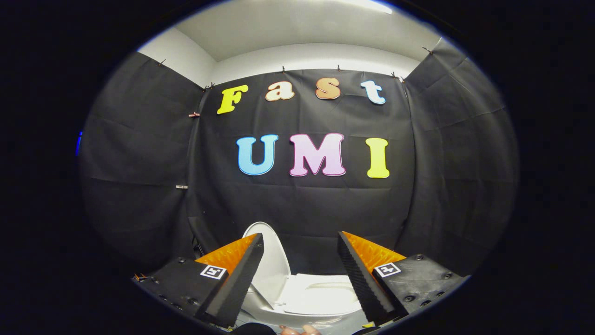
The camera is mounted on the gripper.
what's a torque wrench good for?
it tightens a bolt or nut to a specific torque so it isn't too loose or too tight.
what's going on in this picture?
a fisheye view shows two gripper fingers with orange parts in front of a white toilet, with colorful letters on a black cloth backdrop behind it.
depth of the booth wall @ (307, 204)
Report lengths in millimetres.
941
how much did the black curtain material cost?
i can't tell the price of the curtain from a photo.
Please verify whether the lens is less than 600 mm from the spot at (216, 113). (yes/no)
No.
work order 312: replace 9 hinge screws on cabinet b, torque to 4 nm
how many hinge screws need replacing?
the work order says 9 hinge screws need replacing.
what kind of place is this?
a small area enclosed by black cloth
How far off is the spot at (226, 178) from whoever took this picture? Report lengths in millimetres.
1002
